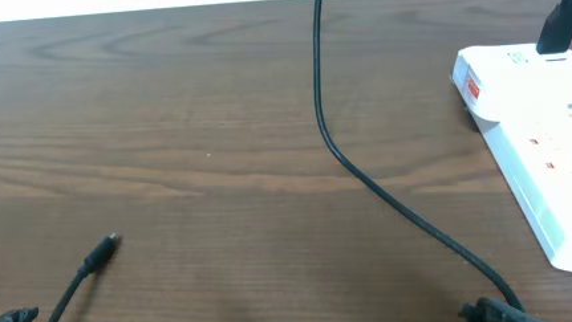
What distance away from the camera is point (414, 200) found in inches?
10.89

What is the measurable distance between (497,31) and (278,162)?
0.27m

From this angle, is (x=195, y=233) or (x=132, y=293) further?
(x=195, y=233)

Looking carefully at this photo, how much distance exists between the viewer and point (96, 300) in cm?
22.9

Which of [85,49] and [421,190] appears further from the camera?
[85,49]

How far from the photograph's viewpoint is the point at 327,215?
27.0 centimetres

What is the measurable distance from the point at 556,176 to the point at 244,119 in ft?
0.70

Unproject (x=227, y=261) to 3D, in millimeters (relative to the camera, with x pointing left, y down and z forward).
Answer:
(34, 59, 246)

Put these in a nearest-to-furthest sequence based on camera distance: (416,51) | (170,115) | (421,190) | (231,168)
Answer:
(421,190) → (231,168) → (170,115) → (416,51)

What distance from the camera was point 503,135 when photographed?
11.49 inches

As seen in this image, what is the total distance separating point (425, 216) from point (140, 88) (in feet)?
0.93

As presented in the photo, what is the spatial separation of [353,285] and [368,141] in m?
0.12

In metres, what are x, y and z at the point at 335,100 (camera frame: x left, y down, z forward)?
(-0.040, -0.050, 0.368)

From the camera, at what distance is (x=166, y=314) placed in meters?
0.22

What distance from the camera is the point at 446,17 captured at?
0.47 metres

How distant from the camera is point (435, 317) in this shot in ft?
0.71

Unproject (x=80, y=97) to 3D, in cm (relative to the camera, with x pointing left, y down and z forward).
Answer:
(19.8, -6.2, 40.1)

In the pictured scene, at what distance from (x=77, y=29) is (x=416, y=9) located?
1.317ft

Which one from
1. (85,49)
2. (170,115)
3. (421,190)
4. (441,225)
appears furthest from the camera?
(85,49)

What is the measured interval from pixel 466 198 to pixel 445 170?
0.03 m

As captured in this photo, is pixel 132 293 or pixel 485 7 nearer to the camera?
pixel 132 293

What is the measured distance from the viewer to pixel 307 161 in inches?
12.22

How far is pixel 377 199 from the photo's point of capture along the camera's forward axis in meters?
0.28
